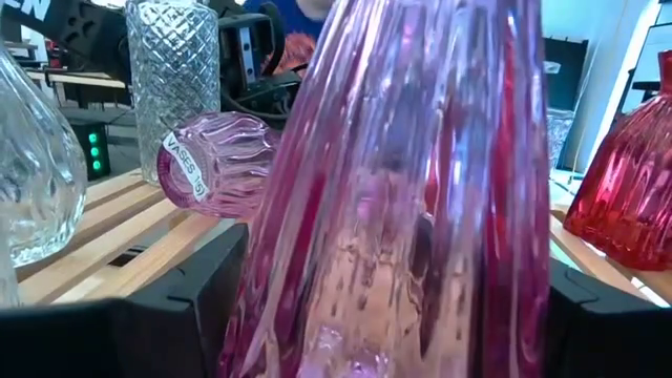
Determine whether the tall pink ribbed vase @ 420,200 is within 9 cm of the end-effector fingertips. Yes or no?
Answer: yes
